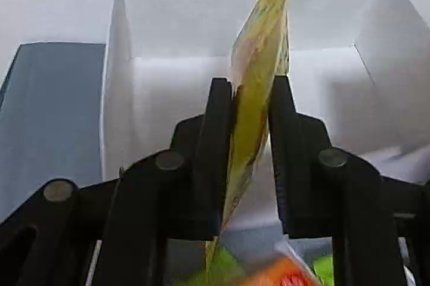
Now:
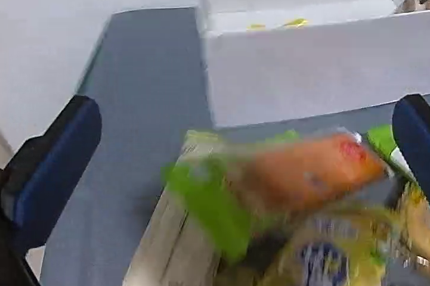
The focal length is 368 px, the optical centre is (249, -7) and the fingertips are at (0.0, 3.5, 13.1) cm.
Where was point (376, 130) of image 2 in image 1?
[320, 262]
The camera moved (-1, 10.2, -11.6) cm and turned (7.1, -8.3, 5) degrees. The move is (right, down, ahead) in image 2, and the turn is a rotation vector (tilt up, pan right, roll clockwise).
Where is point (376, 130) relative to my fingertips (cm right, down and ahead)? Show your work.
Same point in image 1: (320, 262)
Lens distortion: too large to triangulate
Depth ≈ 30.4 cm
Right of the camera ≈ 11.6 cm
Down from the camera ≈ 12.5 cm
From the fingertips = (right, down, depth) − fingertips = (11.6, 12.5, 30.4) − (0.0, 3.5, 13.1) = (11.6, 9.0, 17.3) cm
If I closed now, would that point be between the fingertips? no
